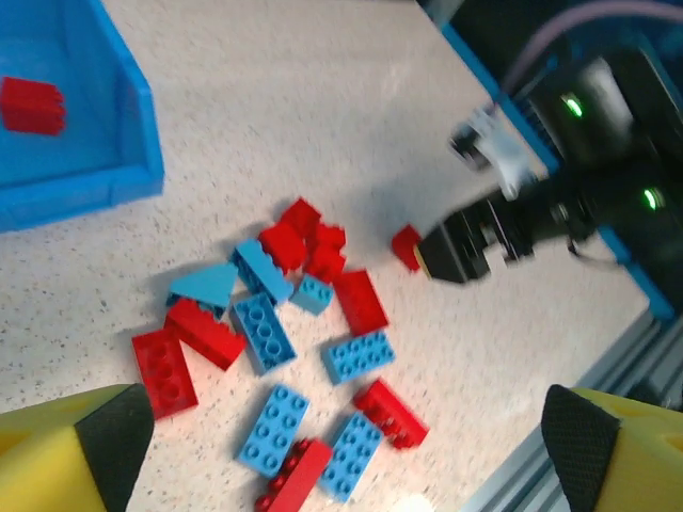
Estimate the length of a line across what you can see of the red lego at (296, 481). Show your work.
True size ≈ 2.6 cm
Edges: (280, 471), (310, 491)
Size in the image = √((310 − 280)² + (491 − 471)²) = 36 px
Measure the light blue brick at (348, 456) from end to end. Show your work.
True size ≈ 6.3 cm
Edges: (329, 492), (368, 420)
Size in the image = √((368 − 329)² + (492 − 420)²) = 82 px
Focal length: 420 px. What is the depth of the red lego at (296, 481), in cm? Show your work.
Distance from the camera = focal length × true size / size in the image = 420 × 2.6 / 36 = 30.3 cm
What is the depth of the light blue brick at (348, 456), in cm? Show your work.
Distance from the camera = focal length × true size / size in the image = 420 × 6.3 / 82 = 32.3 cm
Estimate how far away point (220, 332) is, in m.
0.33
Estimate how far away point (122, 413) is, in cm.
8.2
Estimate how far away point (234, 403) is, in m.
0.33
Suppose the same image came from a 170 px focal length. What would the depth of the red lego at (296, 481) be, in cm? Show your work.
Distance from the camera = focal length × true size / size in the image = 170 × 2.6 / 36 = 12.3 cm
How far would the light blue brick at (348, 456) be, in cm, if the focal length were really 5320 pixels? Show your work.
Distance from the camera = focal length × true size / size in the image = 5320 × 6.3 / 82 = 408.7 cm
